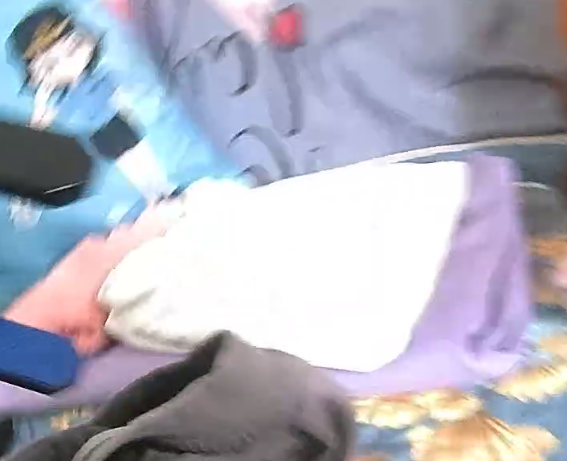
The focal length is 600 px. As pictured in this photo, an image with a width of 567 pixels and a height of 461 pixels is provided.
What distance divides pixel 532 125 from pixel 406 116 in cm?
12.0

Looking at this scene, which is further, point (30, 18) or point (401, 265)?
point (30, 18)

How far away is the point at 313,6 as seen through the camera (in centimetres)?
58.3

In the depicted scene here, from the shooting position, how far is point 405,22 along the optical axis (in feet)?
1.781

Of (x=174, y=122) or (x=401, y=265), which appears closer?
(x=401, y=265)

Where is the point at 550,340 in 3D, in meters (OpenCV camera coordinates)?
(0.147, 0.056, 0.302)

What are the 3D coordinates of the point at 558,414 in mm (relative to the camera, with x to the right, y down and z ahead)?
(132, 83, 254)

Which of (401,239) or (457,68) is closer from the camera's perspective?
(401,239)

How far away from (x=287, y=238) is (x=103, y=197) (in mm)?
288

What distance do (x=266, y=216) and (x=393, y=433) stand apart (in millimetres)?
190

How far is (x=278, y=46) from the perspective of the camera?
2.009 ft

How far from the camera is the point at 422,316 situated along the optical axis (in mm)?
312

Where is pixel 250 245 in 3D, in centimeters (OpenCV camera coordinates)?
(-2.1, 0.9, 38.2)

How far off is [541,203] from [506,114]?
0.118 metres

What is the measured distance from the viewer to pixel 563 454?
0.760 ft

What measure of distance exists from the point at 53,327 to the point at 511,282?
12.00 inches

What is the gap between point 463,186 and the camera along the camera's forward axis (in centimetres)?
42.2

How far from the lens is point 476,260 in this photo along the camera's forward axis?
0.352 metres

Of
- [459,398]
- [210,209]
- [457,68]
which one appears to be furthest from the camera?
[457,68]

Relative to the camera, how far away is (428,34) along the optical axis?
536 millimetres

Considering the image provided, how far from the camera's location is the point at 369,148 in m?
0.587

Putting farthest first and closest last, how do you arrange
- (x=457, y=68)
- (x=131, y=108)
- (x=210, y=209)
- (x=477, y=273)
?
(x=131, y=108) → (x=457, y=68) → (x=210, y=209) → (x=477, y=273)

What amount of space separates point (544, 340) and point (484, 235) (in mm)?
87
